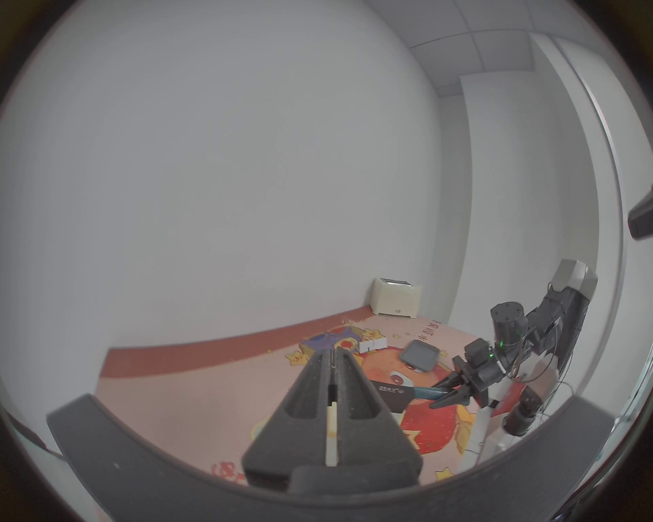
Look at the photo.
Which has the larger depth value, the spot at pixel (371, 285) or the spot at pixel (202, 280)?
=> The spot at pixel (371, 285).
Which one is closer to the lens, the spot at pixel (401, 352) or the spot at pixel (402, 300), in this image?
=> The spot at pixel (401, 352).
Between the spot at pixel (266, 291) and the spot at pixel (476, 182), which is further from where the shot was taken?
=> The spot at pixel (476, 182).
